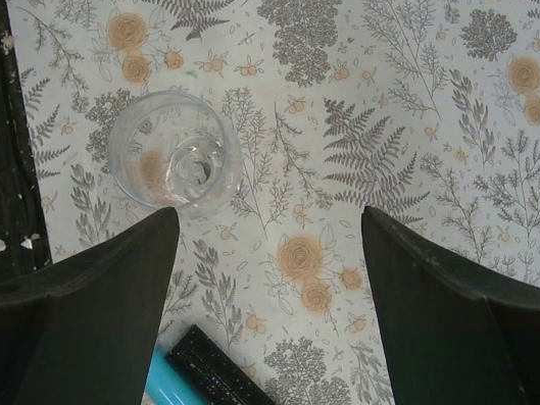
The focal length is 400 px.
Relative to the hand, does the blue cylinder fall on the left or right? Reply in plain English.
To reach the blue cylinder, the hand has to go left.
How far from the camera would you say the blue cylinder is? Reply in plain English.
The blue cylinder appears at a camera distance of 35.0 cm.
